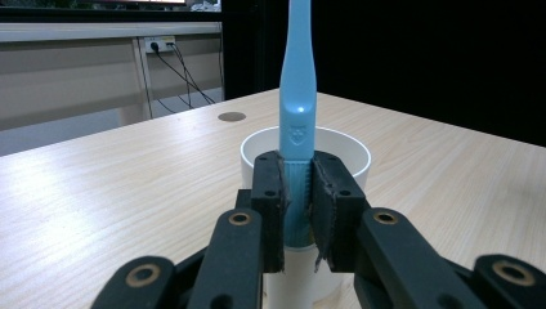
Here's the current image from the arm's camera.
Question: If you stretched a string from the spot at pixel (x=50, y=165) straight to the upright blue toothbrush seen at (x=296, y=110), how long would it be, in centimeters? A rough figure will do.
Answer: I get 35 cm.

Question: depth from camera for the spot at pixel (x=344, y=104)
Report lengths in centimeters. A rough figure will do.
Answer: Roughly 55 cm from the viewpoint.

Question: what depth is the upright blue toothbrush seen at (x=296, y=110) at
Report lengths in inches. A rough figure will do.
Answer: I'd estimate 4 in.

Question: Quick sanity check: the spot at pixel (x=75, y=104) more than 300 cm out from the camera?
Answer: nope

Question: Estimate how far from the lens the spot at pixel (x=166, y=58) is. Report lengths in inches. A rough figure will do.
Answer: Its depth is about 56 in.

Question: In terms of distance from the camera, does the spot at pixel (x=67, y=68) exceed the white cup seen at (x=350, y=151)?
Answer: yep

